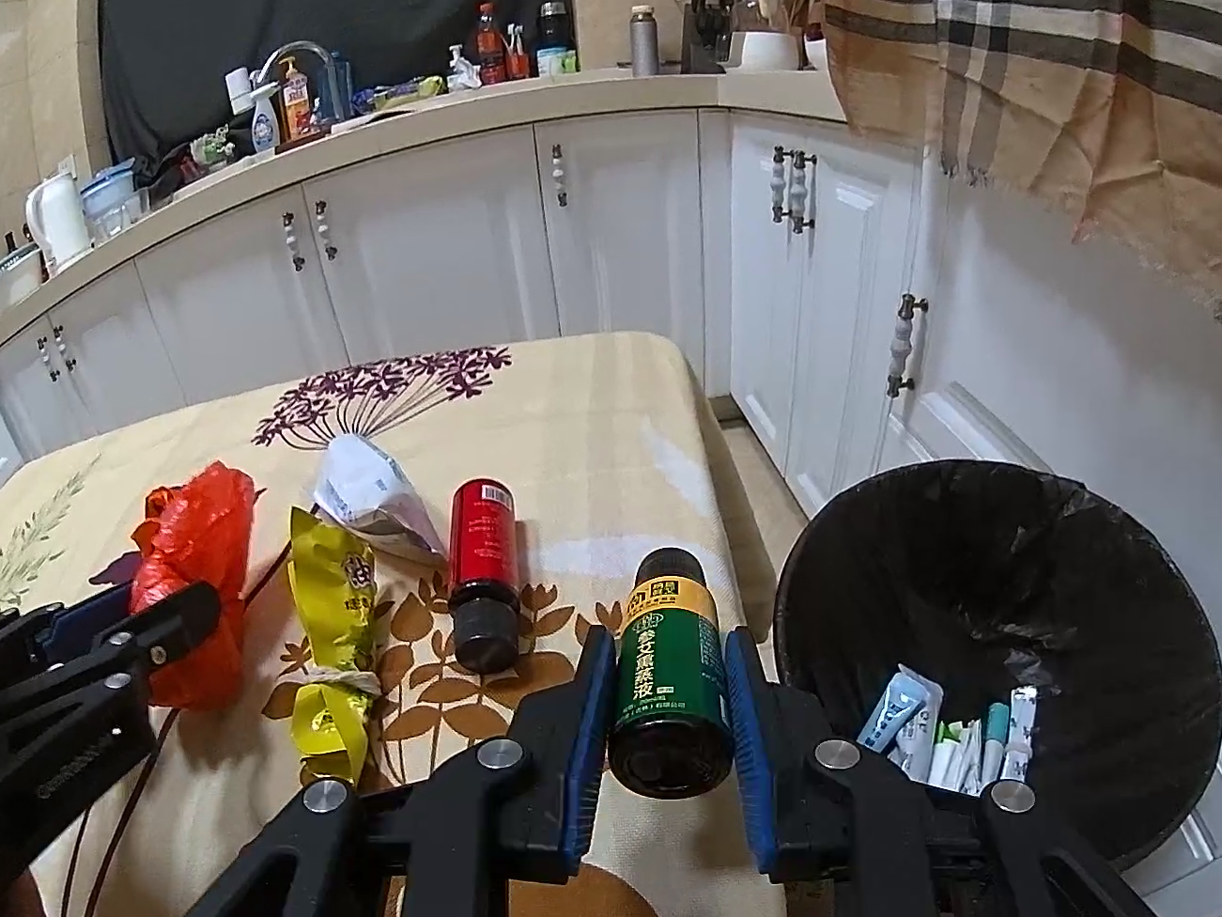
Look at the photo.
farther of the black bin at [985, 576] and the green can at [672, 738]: the black bin
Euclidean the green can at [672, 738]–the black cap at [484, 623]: 8.5 cm
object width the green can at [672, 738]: 2.0 cm
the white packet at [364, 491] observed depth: 19.0 cm
